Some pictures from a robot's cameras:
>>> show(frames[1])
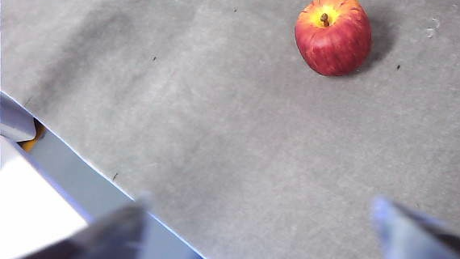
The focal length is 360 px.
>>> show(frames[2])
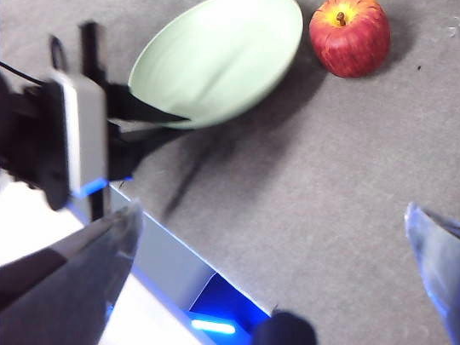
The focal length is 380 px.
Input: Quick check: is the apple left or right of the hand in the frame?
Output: right
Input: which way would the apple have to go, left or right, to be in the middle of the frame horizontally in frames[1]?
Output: left
